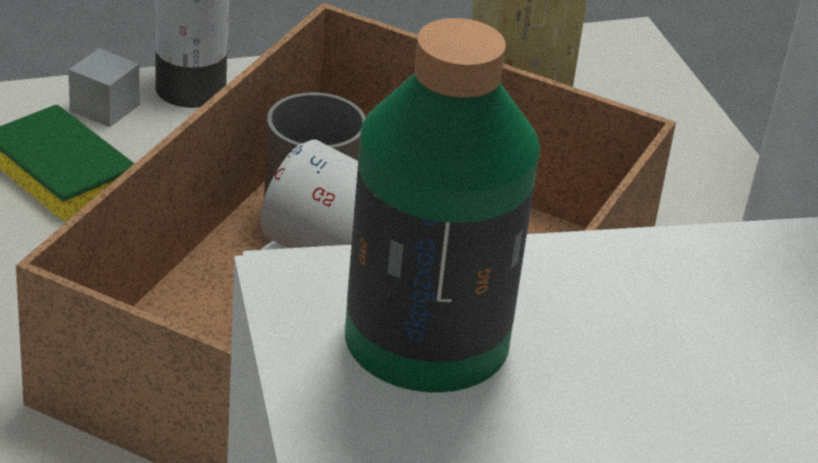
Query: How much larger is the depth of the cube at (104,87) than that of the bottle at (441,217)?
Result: around 0.87 metres
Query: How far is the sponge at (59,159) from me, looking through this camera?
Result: around 1.44 metres
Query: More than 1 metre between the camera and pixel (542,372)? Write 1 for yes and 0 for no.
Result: 0
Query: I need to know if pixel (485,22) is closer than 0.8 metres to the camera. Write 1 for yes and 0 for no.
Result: 0
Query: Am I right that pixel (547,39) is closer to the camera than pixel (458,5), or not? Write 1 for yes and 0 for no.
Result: 1
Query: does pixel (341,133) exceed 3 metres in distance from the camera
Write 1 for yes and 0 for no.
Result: 0
